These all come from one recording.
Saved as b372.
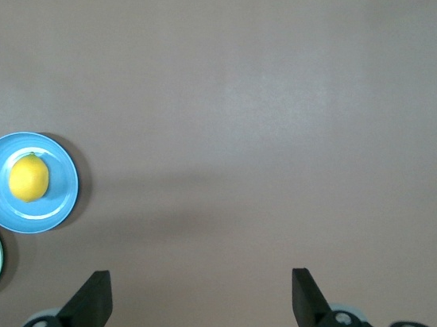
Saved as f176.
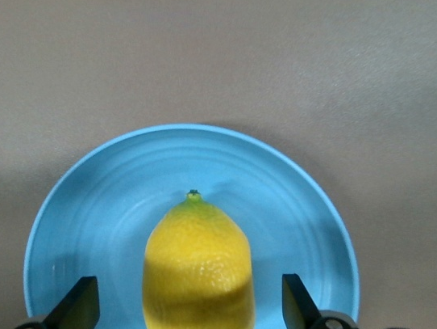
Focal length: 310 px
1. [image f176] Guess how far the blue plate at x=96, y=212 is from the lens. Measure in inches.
7.6
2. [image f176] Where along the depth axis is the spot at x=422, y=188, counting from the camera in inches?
7.6
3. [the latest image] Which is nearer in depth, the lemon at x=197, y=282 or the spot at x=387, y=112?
lemon at x=197, y=282
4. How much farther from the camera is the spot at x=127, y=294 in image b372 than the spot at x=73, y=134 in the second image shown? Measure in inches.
16.8
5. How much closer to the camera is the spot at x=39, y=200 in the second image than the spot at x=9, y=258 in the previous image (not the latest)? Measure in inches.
16.6
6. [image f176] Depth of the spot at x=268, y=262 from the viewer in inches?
7.6
